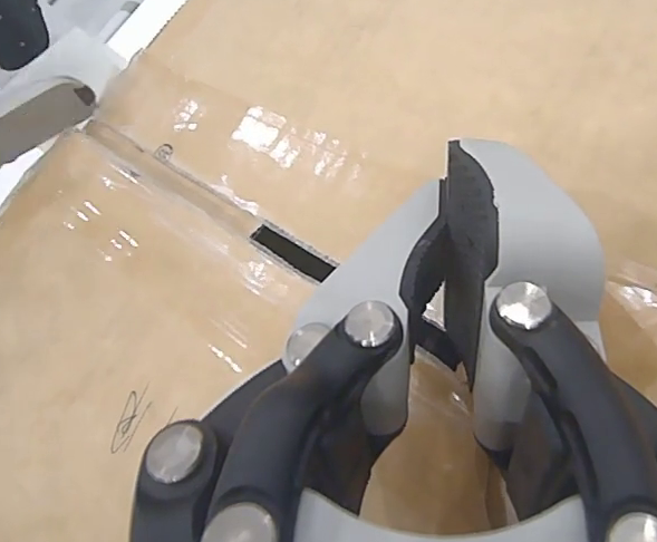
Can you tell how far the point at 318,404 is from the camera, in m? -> 0.080
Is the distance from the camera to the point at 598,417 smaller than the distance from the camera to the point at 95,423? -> yes
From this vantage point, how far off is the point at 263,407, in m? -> 0.079
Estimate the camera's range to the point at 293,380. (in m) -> 0.082
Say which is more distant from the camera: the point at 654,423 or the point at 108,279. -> point at 108,279
